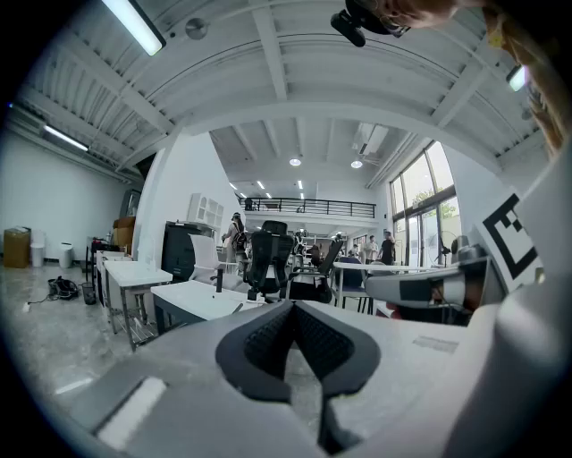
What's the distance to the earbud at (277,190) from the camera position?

I don't see any earbud in this image.

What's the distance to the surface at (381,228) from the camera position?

Approximately 510 centimetres.

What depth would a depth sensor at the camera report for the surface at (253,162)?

Approximately 624 centimetres.

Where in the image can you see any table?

(193,301)

